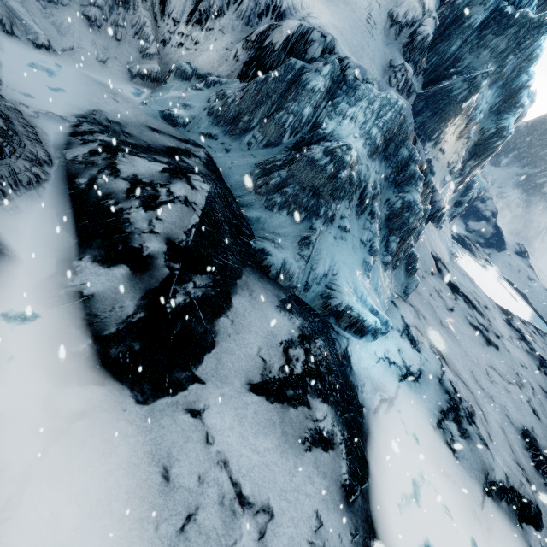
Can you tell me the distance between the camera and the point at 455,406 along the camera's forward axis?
30.2ft

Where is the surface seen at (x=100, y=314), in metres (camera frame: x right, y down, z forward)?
(-2.87, 0.67, 4.53)

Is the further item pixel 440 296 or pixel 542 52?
pixel 542 52

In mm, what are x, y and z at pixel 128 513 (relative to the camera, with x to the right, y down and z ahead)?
(-1860, 3078, 3512)

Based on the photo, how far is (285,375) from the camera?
5.48 metres

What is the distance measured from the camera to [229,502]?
394 centimetres

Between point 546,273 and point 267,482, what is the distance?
351 ft

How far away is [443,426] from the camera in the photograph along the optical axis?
8492mm

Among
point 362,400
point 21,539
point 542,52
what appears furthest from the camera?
point 542,52

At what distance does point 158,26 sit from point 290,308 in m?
12.0

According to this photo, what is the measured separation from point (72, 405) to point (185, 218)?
3767 millimetres

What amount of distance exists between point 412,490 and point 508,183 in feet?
334

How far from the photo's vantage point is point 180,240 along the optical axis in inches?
219

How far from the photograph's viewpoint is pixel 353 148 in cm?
943

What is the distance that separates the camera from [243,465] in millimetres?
4316

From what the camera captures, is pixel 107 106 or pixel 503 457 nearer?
pixel 107 106

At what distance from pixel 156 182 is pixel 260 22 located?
35.6ft

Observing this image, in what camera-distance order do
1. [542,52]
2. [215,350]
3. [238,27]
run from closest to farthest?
1. [215,350]
2. [238,27]
3. [542,52]

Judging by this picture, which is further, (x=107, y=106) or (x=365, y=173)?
(x=365, y=173)

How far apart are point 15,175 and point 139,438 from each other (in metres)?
5.27

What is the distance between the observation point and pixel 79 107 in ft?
25.0

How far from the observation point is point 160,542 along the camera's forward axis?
3463 mm

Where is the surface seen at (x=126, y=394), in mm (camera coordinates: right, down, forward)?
(-2244, 1852, 4188)
